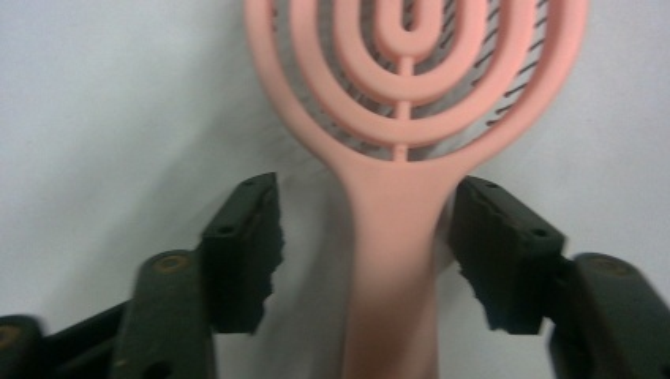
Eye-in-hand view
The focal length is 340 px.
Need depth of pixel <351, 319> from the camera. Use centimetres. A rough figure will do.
8
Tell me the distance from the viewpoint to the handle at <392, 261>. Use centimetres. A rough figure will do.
8
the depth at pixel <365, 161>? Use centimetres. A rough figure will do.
8
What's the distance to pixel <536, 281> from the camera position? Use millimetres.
65
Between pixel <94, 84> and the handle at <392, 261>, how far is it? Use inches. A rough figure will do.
4
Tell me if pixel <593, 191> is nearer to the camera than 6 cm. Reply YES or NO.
NO
